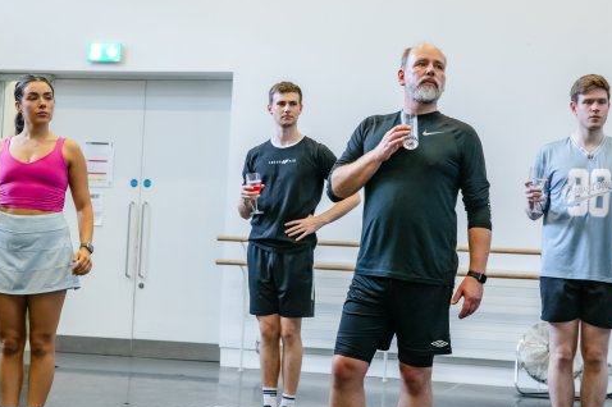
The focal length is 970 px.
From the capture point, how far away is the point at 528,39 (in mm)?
7505

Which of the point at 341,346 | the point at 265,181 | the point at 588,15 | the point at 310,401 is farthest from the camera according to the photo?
the point at 588,15

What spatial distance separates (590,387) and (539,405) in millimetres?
2360

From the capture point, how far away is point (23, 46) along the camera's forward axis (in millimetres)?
8524

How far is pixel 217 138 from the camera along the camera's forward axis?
8341mm

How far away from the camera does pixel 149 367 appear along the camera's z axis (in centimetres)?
754

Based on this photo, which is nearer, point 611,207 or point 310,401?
point 611,207

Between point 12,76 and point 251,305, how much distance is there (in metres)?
4.74

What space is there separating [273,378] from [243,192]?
0.95 meters

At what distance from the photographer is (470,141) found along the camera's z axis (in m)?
3.32

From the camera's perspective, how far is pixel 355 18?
784 cm

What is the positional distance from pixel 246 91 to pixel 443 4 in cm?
174

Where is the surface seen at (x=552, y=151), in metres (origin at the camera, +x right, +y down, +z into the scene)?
(1.10, -0.23, 4.34)

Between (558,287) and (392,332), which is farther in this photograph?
(558,287)

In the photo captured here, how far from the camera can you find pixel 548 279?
4.21 m

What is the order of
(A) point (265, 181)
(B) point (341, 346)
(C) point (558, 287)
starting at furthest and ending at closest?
(A) point (265, 181) → (C) point (558, 287) → (B) point (341, 346)

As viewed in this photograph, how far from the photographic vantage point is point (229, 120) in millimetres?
8324

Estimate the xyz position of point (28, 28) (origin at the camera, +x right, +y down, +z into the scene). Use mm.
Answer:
(-2411, -1521, 8516)

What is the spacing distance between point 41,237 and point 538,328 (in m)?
4.20

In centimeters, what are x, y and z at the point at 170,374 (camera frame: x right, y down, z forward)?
(-99, 125, 716)

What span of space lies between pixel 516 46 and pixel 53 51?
154 inches

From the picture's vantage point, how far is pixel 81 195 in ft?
13.2

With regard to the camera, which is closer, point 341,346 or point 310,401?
point 341,346
